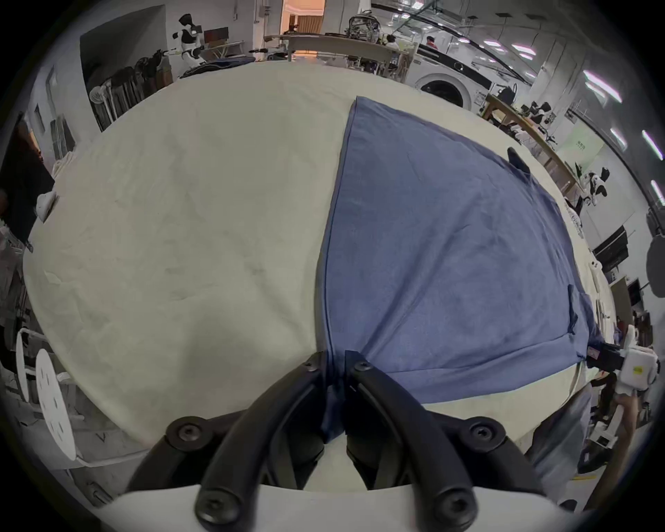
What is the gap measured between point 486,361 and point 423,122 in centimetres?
42.8

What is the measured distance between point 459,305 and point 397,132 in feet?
0.887

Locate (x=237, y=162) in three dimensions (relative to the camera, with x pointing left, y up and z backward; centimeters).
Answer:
(10.0, 10.9, -17.3)

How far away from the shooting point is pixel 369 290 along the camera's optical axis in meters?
0.127

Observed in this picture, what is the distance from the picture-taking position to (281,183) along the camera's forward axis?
168mm

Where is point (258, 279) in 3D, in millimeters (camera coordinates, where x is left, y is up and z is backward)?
(54, -10, -137)

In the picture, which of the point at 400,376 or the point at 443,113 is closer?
the point at 400,376

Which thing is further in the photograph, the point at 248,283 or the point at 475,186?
the point at 475,186

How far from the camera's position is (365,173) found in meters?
0.193

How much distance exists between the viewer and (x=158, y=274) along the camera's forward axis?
0.390ft

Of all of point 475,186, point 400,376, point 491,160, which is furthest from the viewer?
point 491,160

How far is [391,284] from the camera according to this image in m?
0.131

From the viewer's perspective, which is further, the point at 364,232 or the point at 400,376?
the point at 364,232

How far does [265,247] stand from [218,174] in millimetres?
102

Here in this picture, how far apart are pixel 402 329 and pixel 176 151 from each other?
0.316m

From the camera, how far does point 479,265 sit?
0.494ft

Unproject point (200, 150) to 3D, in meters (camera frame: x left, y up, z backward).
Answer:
(0.160, 0.141, -0.176)

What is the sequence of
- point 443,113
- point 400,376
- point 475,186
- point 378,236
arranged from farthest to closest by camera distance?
1. point 443,113
2. point 475,186
3. point 378,236
4. point 400,376

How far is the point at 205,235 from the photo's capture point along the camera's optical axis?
0.138m

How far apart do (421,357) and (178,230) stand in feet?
0.719

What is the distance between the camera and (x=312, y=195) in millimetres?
170

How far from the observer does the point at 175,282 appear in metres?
0.123

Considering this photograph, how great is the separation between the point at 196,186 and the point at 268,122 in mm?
142
